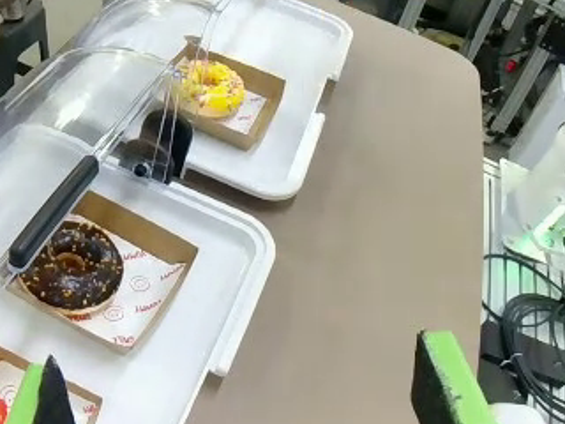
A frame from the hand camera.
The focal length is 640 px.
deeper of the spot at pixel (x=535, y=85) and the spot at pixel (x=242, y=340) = spot at pixel (x=535, y=85)
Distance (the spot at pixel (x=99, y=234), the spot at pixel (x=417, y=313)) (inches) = 13.2
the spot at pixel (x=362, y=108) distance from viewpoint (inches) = 34.7
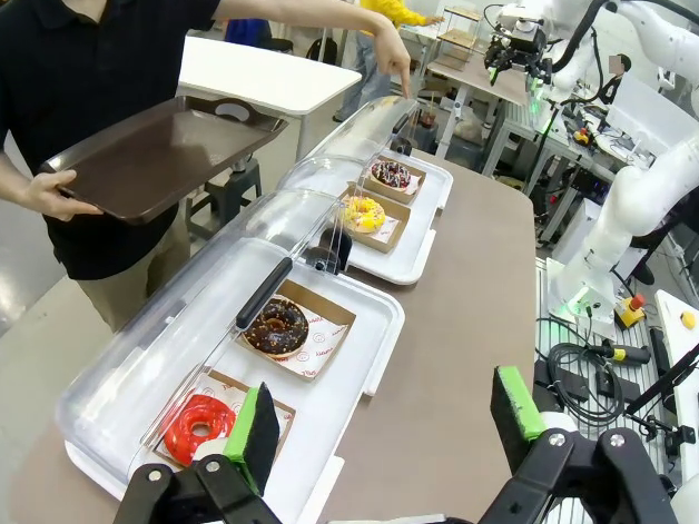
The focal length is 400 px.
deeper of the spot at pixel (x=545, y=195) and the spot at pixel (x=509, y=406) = spot at pixel (x=545, y=195)
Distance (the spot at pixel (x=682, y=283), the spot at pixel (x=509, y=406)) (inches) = 169.0
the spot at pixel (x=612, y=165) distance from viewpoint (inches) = 84.5
